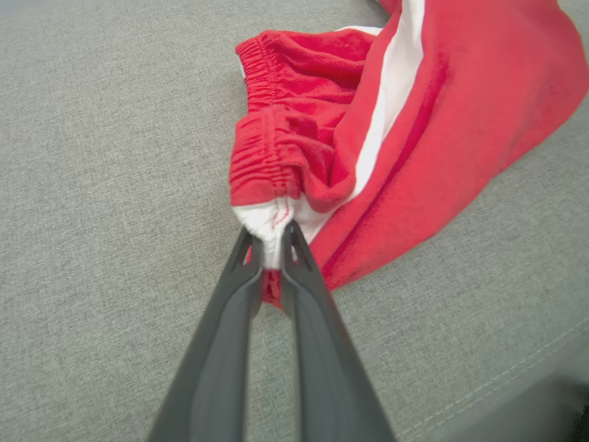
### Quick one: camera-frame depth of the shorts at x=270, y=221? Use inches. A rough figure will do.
The camera is 4 inches from the shorts at x=270, y=221.

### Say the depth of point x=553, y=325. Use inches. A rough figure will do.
About 7 inches.

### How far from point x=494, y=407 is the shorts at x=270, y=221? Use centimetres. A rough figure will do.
I get 16 centimetres.

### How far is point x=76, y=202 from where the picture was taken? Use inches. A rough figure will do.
It's 7 inches away.

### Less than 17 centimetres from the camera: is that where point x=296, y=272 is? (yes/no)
Yes.

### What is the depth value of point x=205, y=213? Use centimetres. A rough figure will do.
Approximately 17 centimetres.

